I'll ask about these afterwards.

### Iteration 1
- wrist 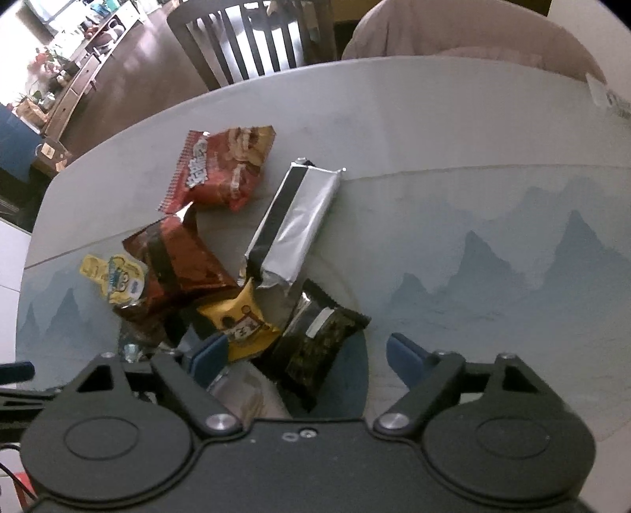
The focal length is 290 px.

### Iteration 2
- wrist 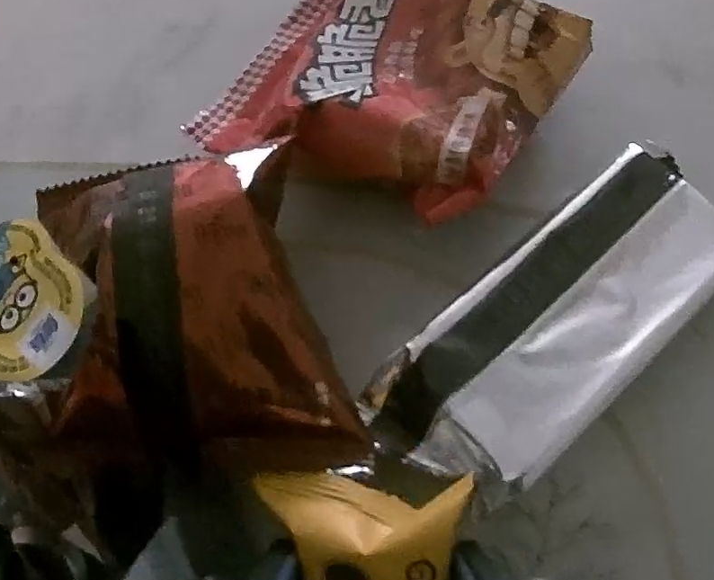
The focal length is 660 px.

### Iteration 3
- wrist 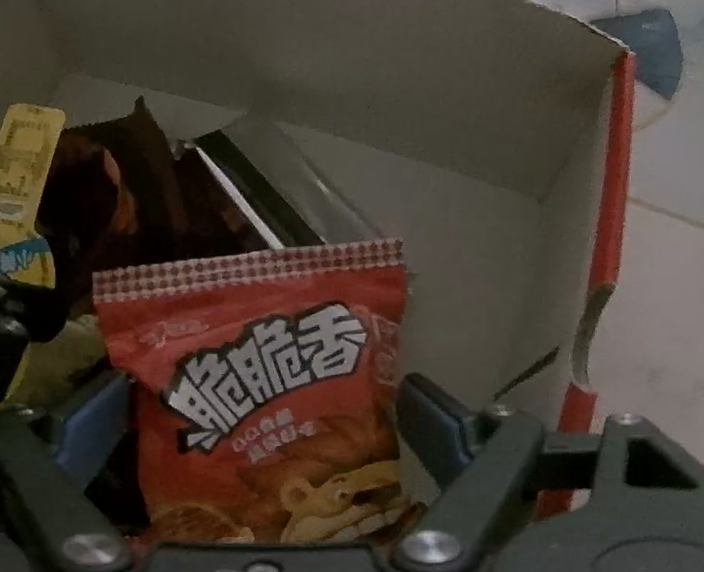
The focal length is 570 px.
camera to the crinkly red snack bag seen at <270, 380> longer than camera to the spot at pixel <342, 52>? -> no
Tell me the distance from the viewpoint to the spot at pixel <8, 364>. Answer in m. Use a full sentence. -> The depth of the spot at pixel <8, 364> is 0.116 meters.
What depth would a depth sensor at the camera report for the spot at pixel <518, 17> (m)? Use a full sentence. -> From the viewpoint of this photo, the spot at pixel <518, 17> is 0.175 meters away.
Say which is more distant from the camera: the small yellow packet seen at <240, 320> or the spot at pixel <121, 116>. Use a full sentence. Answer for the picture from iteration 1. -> Given the small yellow packet seen at <240, 320> and the spot at pixel <121, 116>, the farther one from the lens is the spot at pixel <121, 116>.
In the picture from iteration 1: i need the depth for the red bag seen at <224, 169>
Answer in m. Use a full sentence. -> The red bag seen at <224, 169> sits 0.250 meters from the camera.
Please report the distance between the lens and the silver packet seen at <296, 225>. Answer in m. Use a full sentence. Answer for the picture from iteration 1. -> The distance from the camera to the silver packet seen at <296, 225> is 0.236 meters.
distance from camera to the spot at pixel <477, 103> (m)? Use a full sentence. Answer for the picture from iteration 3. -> The estimated depth of the spot at pixel <477, 103> from the camera is 0.218 meters.
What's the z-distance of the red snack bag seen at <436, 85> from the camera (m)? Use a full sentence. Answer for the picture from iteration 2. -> The estimated depth of the red snack bag seen at <436, 85> from the camera is 0.195 meters.
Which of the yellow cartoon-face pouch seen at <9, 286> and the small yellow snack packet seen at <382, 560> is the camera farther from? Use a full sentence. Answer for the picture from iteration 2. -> Out of the yellow cartoon-face pouch seen at <9, 286> and the small yellow snack packet seen at <382, 560>, the one further from the camera is the yellow cartoon-face pouch.
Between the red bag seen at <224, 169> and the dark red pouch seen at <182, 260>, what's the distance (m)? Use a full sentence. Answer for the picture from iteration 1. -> The direct distance between the red bag seen at <224, 169> and the dark red pouch seen at <182, 260> works out to 0.093 meters.
